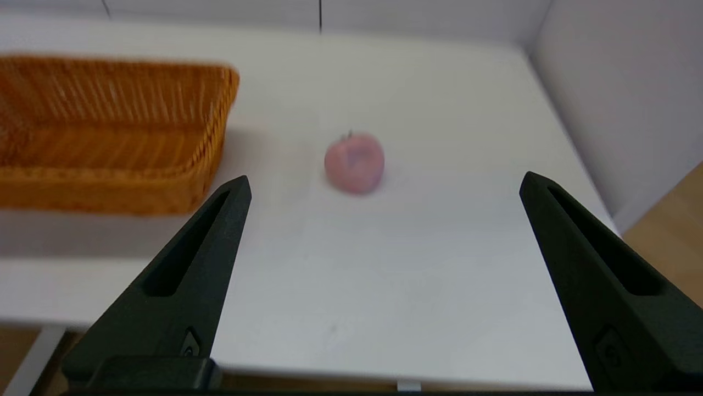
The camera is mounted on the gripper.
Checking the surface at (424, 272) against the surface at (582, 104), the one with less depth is the surface at (424, 272).
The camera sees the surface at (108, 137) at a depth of 42.1 cm.
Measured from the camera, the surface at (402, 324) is 28.6 cm away.
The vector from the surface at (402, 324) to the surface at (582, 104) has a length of 41.0 cm.
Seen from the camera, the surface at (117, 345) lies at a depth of 6.5 cm.
